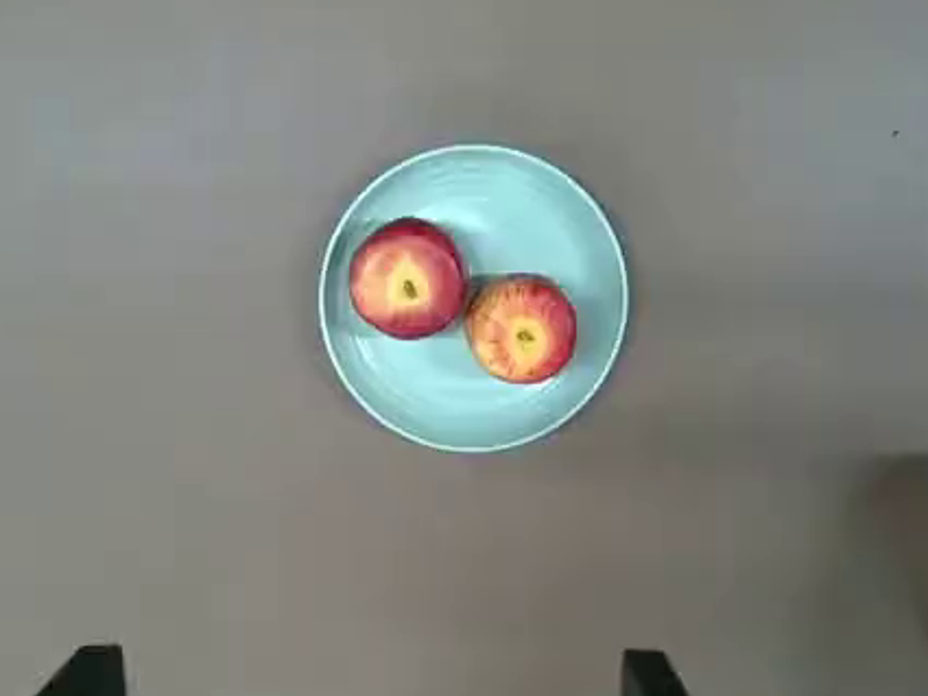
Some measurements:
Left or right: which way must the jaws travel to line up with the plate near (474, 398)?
right
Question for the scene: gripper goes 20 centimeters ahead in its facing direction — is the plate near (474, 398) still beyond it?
Yep
